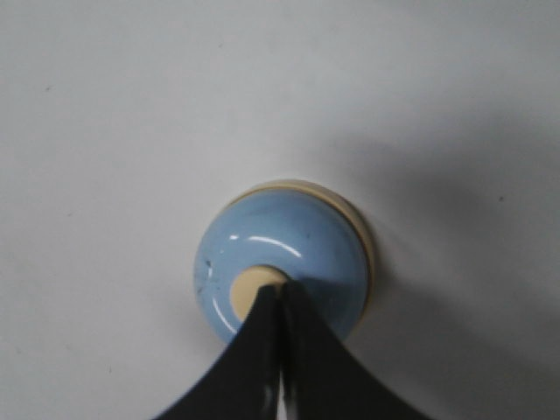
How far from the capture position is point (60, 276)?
159 mm

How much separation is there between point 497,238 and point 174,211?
0.103 metres

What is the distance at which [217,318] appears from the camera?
12.8cm

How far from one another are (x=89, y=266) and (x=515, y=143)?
146 millimetres

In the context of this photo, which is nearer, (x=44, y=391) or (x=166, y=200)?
(x=166, y=200)

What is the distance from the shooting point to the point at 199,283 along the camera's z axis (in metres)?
0.130

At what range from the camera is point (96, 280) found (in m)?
0.156

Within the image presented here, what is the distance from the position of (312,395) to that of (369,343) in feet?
0.261

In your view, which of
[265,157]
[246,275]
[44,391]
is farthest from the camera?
[44,391]

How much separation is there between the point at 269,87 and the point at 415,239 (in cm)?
6.6

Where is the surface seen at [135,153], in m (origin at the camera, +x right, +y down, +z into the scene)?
(-0.051, -0.016, 0.147)

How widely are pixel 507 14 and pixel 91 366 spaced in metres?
0.181

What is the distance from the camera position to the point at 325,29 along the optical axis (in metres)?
0.131

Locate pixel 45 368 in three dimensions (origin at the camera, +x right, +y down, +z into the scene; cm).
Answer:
(-9.1, 6.4, 16.6)

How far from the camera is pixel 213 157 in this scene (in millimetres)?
142

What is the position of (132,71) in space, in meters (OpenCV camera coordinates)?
(-0.050, -0.043, 0.143)

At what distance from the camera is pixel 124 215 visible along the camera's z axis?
5.92 inches

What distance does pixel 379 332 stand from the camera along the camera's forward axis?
14.0cm

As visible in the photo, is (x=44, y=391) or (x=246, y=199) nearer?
(x=246, y=199)

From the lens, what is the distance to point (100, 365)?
16.1 cm

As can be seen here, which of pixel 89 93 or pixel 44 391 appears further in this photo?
pixel 44 391

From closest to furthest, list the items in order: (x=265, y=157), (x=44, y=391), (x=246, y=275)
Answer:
(x=246, y=275) → (x=265, y=157) → (x=44, y=391)

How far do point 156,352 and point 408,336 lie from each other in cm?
8.8
